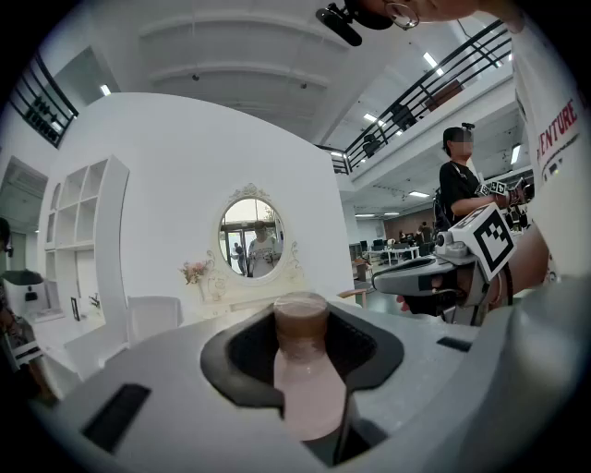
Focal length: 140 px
The spot at (226,284) is at a depth of 0.84m.
Relative to the camera, the spot at (235,134) sits at a depth of 1.02m.
The distance from the camera to the spot at (180,222) is 0.80m.
A string stretched from the spot at (180,222) to the spot at (308,175) would measure 1.10m.
The camera sees the spot at (308,175) at a depth of 1.20m.
The spot at (218,305) and the spot at (226,284) sit about 0.16m from each other.
Straight-line distance, the spot at (235,134) to the spot at (243,297): 1.34m.
